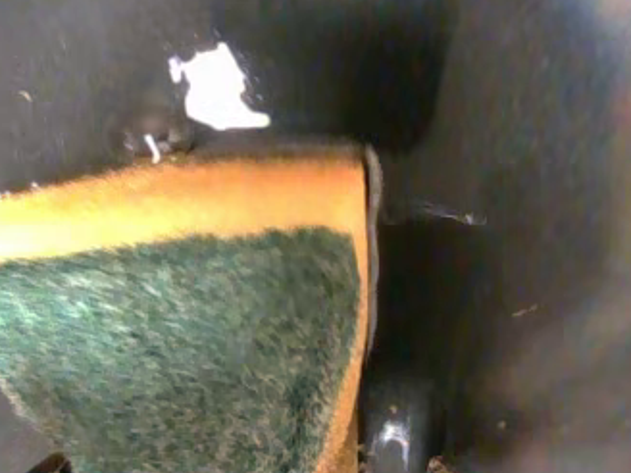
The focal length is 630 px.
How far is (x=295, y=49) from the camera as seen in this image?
85 mm

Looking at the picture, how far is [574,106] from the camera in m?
0.087

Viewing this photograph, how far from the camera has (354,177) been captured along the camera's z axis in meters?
0.076

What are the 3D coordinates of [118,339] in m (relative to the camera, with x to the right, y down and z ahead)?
(-0.024, 0.012, 0.072)

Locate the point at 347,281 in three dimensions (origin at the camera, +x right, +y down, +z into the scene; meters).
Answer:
(0.003, 0.005, 0.072)

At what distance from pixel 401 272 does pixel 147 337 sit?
0.039 meters

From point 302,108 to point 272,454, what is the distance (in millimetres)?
46

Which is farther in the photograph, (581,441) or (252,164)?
(581,441)

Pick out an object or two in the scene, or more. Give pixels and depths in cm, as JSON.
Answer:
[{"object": "sponge", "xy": [199, 397], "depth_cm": 7.4}]

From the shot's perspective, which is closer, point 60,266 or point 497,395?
point 60,266

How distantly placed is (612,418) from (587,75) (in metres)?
0.051

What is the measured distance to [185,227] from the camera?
0.233 ft

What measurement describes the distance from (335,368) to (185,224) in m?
0.024

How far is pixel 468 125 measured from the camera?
0.087 meters

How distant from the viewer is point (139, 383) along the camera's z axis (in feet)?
0.242

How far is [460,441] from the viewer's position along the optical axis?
10.0cm

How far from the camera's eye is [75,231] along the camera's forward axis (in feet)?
0.240
